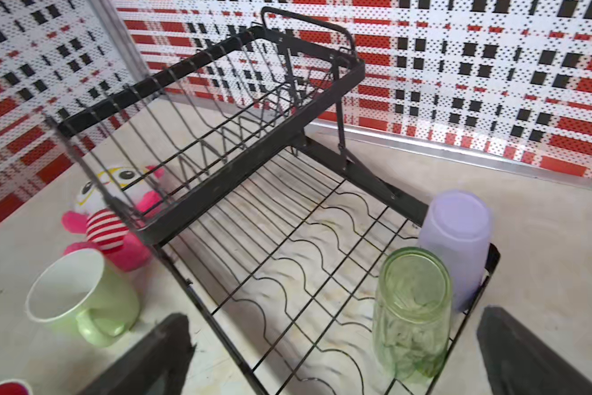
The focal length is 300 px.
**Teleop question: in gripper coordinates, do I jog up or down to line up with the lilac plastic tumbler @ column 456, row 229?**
down

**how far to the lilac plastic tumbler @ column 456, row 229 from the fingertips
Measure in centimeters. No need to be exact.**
24 cm

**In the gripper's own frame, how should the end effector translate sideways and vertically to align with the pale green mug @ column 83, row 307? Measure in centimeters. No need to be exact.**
left by 28 cm, down by 19 cm

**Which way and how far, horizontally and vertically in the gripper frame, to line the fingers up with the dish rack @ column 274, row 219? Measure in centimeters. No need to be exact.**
left by 10 cm, down by 21 cm

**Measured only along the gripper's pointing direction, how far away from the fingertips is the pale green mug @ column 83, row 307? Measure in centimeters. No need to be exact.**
17 cm

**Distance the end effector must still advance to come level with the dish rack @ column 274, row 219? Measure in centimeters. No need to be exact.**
34 cm

